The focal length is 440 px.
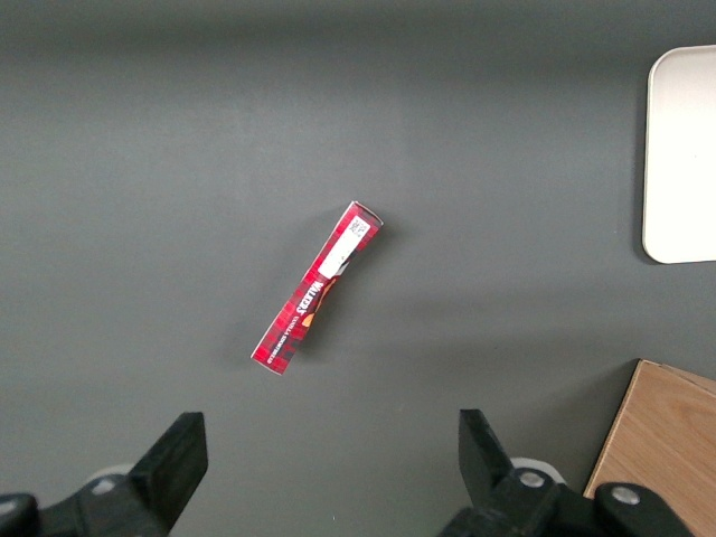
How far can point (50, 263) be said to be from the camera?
1.858ft

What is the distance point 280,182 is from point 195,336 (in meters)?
0.235

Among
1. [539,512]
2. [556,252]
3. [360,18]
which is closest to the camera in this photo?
[539,512]

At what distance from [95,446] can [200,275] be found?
0.961 ft

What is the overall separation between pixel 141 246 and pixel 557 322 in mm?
563

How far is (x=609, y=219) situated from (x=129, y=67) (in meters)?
0.639

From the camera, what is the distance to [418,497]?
0.626 metres

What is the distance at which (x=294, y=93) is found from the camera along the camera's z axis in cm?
53.7

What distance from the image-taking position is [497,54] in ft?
1.739

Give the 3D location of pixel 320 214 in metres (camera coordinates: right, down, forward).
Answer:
(-0.052, -0.077, 0.558)

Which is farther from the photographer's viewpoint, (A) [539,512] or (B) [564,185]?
(B) [564,185]

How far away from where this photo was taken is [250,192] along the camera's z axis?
555 millimetres

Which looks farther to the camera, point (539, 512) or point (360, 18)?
point (360, 18)

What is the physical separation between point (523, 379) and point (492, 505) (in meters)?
0.554

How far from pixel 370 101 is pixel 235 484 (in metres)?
0.557

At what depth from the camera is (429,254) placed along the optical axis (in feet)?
1.863

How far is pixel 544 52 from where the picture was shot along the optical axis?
1.743 feet

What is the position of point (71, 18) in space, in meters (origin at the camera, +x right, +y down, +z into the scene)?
(-0.350, -0.309, 0.522)

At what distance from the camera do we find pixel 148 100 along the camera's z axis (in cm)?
53.7

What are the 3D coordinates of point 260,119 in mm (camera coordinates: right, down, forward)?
(-126, -194, 541)

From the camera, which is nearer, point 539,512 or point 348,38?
point 539,512

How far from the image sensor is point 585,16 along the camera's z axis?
20.75 inches

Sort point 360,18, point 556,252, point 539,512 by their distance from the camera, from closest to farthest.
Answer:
point 539,512 < point 360,18 < point 556,252
